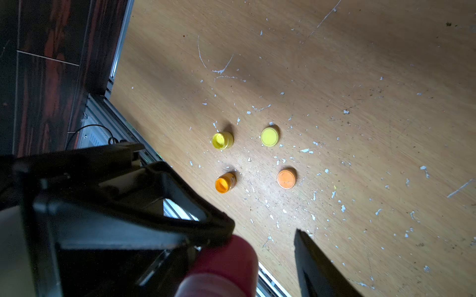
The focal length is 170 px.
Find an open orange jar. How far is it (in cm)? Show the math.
Position in the image: (225, 182)
Edges: (215, 189), (235, 176)
Size in the image = √((235 - 215)² + (189 - 176)²) = 24 px
True size ≈ 4.5 cm
Distance = focal length × true size / size in the image = 170 × 4.5 / 24 = 31.9 cm
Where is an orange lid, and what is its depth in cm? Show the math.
Position in the image: (286, 179)
Edges: (287, 167), (287, 188)
Size in the image = 188 - 167 = 21 px
True size ≈ 3.5 cm
Distance = focal length × true size / size in the image = 170 × 3.5 / 21 = 28.3 cm
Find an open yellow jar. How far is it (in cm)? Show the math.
Position in the image: (222, 140)
Edges: (212, 144), (233, 137)
Size in the image = √((233 - 212)² + (144 - 137)²) = 22 px
True size ≈ 4.4 cm
Distance = focal length × true size / size in the image = 170 × 4.4 / 22 = 34.0 cm
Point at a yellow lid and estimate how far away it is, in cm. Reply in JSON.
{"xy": [269, 136], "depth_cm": 29.6}
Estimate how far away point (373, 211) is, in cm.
25.1
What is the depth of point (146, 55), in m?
0.42
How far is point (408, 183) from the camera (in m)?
0.23
